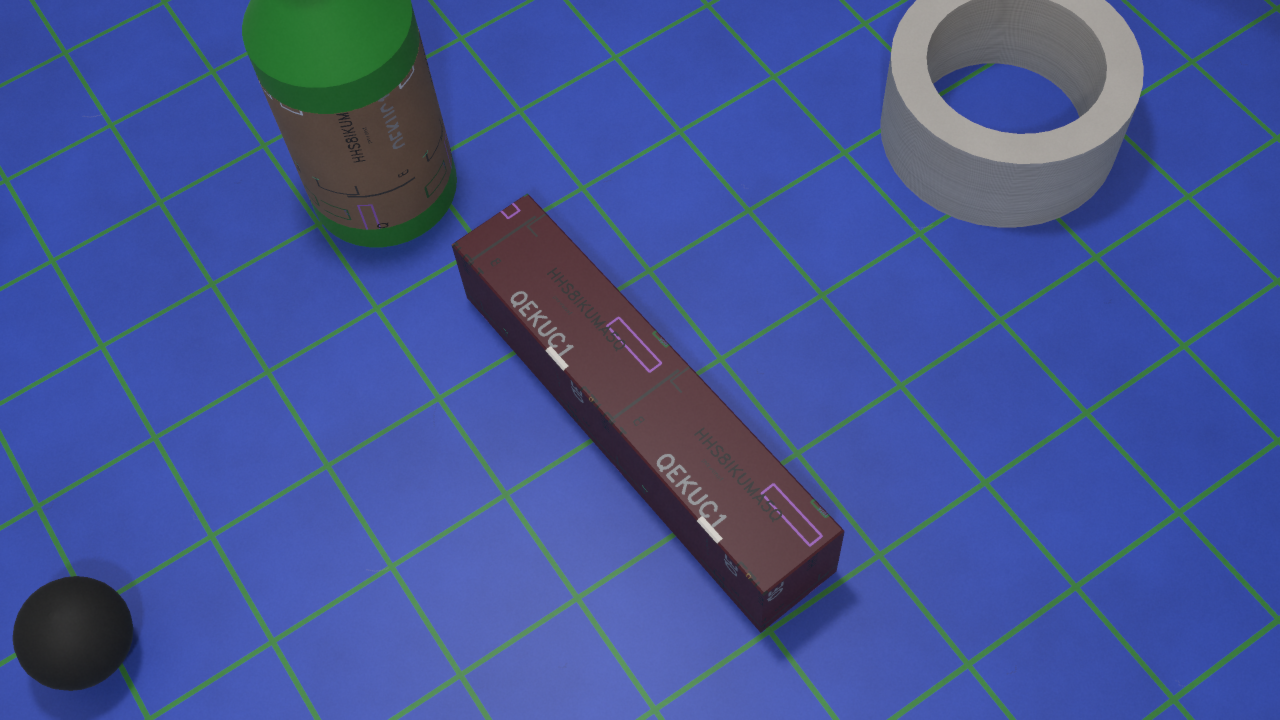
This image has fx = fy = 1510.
> Which has more distance from the camera: the box at [649, 413] or pixel [89, 182]? Return JSON.
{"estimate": "pixel [89, 182]"}
> how far away is pixel [375, 446] from the camera in this shot
(Unit: centimetres) Return JSON.
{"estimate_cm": 62.6}
> Tell me how far into the scene the ball at [72, 633] sits, measured from the camera. (Unit: centimetres) Return JSON.
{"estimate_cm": 55.1}
> Estimate depth: pixel [289, 12]. (Unit: centimetres) Return JSON.
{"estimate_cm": 55.8}
